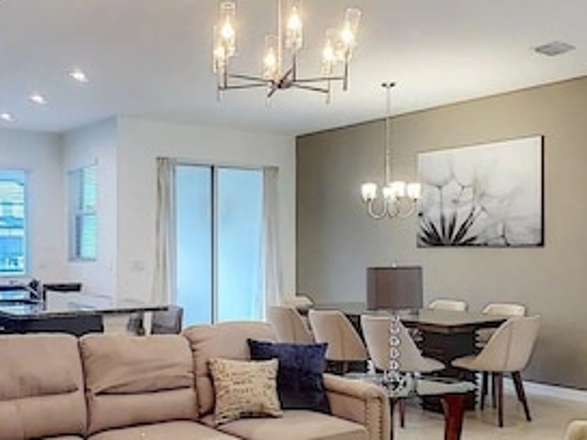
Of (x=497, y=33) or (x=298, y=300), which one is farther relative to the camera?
(x=298, y=300)

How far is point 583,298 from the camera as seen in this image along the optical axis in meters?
6.57

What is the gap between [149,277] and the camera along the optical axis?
8.07 metres

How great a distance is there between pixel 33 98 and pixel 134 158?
1369 millimetres

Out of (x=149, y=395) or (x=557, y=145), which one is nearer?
(x=149, y=395)

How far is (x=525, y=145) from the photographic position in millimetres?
7034

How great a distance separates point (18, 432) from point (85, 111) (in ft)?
17.0

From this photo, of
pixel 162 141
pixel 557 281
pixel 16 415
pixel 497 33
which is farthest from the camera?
pixel 162 141

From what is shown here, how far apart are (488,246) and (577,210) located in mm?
906

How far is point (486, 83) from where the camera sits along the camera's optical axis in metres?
6.81

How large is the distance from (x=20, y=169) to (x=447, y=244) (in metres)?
5.12

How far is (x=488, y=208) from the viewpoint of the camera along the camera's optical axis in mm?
7286

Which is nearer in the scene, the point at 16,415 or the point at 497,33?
the point at 16,415

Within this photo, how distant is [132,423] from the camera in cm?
328

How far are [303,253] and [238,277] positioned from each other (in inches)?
34.7

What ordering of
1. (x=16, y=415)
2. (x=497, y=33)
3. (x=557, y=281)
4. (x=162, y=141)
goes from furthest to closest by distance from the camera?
(x=162, y=141) → (x=557, y=281) → (x=497, y=33) → (x=16, y=415)

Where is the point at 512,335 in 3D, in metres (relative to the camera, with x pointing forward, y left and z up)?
(5.63, -1.62, -0.89)

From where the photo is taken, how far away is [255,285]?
30.0ft

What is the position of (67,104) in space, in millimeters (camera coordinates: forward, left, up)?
(7279, 2296, 1158)

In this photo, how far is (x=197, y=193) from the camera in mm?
8752

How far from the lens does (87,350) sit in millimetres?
3339

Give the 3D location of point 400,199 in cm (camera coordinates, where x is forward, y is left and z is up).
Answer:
(795, -110, 19)

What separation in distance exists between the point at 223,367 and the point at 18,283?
583cm
